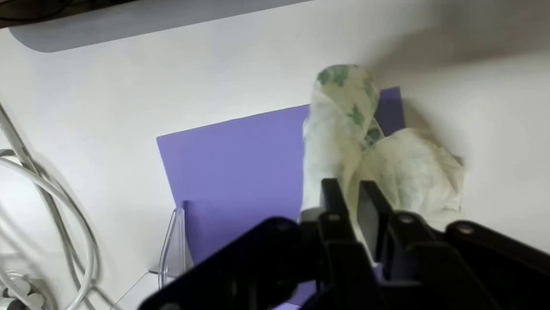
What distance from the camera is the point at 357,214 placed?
0.172 metres

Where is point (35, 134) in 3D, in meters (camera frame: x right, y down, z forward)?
(-0.286, -0.024, 0.436)

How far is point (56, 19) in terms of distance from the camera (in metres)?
0.397

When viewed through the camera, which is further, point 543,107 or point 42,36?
point 42,36

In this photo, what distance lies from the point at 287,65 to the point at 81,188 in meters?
0.294

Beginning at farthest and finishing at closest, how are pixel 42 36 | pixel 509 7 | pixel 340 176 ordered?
pixel 42 36 > pixel 509 7 > pixel 340 176

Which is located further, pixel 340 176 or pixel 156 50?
pixel 156 50

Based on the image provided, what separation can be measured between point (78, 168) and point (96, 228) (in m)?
0.077

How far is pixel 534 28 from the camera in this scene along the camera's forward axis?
290mm

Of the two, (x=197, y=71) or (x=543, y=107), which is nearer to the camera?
(x=543, y=107)

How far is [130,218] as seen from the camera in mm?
432

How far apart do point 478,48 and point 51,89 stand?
0.444 meters

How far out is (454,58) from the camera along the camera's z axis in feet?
1.016

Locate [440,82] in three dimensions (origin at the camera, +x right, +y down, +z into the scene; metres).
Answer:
(0.149, -0.065, 0.316)

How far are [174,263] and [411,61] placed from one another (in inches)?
13.11

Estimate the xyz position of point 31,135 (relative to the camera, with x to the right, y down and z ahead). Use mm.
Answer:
(-292, -24, 438)

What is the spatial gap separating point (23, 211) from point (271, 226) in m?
0.477

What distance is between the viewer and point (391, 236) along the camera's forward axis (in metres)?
0.119

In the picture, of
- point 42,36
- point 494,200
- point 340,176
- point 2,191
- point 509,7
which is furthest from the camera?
point 2,191

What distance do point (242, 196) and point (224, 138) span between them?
0.214 ft

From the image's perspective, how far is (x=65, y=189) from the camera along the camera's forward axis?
445 mm

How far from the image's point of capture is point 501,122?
12.28 inches

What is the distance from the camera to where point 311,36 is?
0.334 metres
